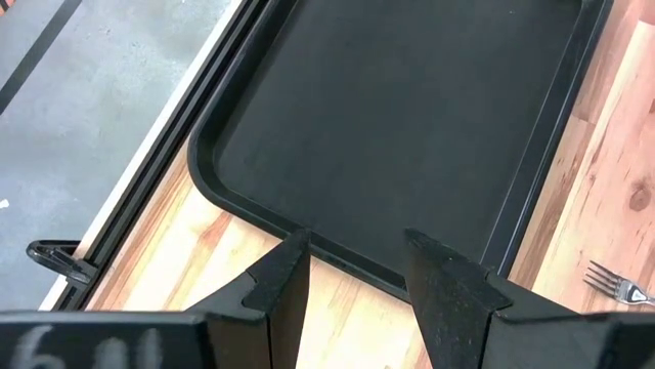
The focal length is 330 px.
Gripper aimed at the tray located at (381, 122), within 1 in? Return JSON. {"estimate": false}
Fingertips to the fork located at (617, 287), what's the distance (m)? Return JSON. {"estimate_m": 0.365}
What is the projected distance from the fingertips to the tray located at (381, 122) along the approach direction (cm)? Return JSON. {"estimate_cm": 28.1}
